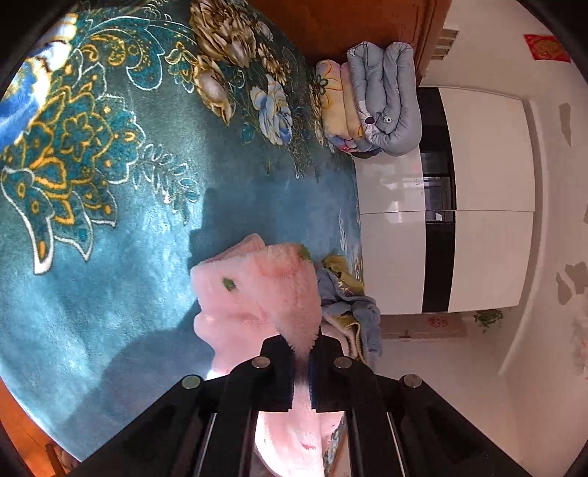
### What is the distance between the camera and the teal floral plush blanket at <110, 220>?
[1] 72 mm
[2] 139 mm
2

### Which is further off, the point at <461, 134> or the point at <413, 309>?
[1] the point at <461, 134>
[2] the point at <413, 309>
2

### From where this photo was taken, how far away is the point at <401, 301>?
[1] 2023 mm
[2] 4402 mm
1

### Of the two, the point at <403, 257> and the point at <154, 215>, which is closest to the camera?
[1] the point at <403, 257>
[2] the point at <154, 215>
2

